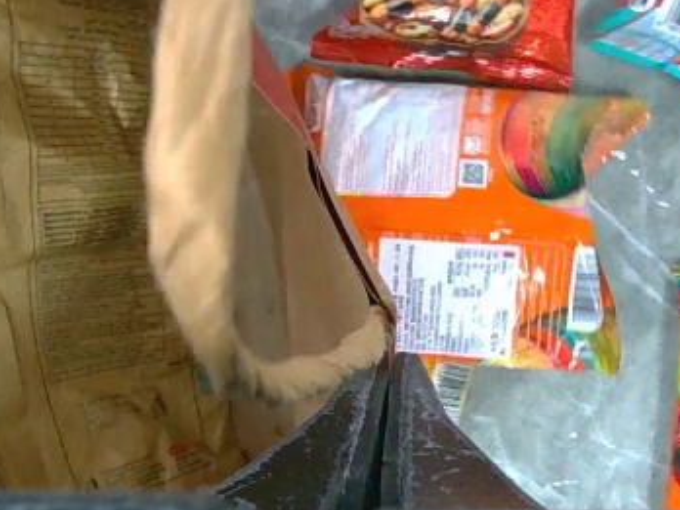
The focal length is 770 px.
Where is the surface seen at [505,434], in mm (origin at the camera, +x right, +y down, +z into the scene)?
(83, 90, 374)

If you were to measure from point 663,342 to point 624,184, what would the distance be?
0.257 feet

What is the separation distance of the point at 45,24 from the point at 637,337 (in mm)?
280

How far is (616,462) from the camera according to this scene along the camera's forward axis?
0.363 metres

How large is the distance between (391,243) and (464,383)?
0.260 ft

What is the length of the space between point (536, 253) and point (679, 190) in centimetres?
8.4

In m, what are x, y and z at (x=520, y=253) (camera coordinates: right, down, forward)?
(0.076, -0.001, 0.317)

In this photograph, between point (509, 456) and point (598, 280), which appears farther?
point (509, 456)

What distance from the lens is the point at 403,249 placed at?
1.067 ft

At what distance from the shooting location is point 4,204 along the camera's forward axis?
0.257 metres

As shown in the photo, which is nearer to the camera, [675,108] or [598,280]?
[598,280]

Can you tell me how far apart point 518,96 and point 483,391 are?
0.144 m

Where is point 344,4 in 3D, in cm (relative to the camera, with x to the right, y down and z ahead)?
(0.3, -11.8, 36.7)

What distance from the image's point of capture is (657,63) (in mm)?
316

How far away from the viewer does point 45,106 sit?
0.266 m

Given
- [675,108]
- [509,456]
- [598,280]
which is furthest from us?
[509,456]

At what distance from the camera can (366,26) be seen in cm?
32.9

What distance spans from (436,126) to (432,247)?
5.3 cm

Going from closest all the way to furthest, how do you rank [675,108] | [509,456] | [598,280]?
[598,280] → [675,108] → [509,456]

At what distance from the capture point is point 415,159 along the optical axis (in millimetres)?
328

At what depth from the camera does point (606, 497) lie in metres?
0.366

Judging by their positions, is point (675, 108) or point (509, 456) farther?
point (509, 456)

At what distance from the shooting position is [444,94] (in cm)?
33.8
